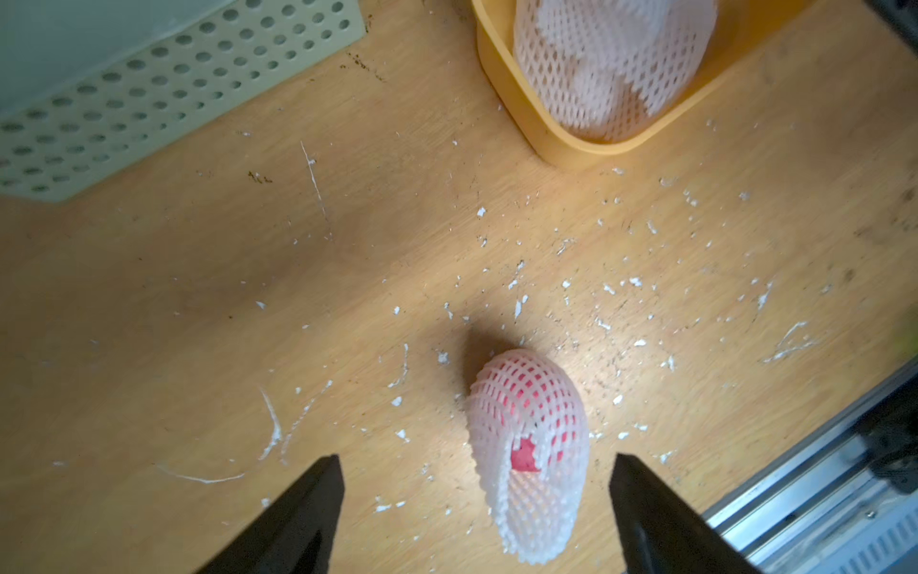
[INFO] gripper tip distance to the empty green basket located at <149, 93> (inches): 11
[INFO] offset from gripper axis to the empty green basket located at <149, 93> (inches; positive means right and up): -8, 4
